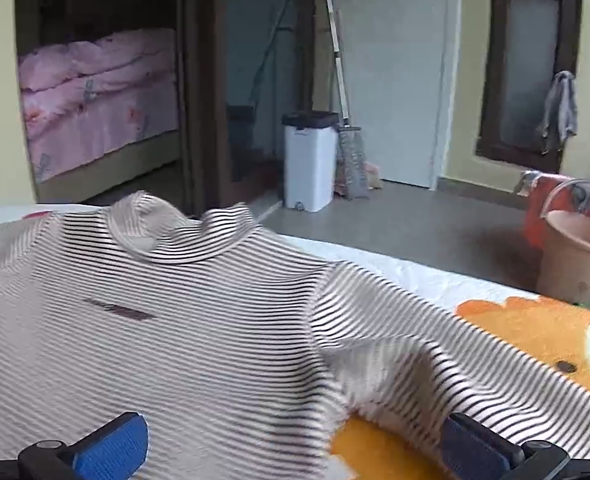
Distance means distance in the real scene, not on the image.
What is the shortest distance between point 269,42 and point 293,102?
0.34 metres

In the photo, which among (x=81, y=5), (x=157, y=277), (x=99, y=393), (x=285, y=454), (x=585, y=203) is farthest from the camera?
(x=81, y=5)

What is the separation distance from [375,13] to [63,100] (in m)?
1.43

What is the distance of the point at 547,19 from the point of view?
1.65 meters

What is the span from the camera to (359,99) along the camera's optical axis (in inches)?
84.42

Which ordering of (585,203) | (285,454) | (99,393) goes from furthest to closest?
(585,203) > (99,393) > (285,454)

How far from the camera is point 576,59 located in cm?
165.6

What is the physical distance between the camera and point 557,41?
1.67 m

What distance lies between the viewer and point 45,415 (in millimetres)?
200

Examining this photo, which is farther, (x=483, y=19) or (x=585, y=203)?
(x=483, y=19)

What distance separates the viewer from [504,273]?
1.43 m

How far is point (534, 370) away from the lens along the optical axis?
8.02 inches

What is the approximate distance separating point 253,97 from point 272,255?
78.20 inches

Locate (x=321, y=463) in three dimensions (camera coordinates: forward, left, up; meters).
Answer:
(0.175, -0.011, -0.095)

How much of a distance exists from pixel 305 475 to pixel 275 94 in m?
2.19

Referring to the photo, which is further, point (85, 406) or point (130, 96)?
point (130, 96)

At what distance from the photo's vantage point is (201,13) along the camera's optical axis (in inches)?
53.29

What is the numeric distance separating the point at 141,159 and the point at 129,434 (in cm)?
211.5

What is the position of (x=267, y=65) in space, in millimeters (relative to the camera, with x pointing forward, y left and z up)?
(2129, 136, 873)

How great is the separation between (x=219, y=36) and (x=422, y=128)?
1.12 metres

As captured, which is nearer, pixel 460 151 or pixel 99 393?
pixel 99 393

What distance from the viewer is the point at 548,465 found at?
0.07 metres

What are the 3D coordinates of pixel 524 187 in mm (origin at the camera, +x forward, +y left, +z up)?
(1448, -810, 210)
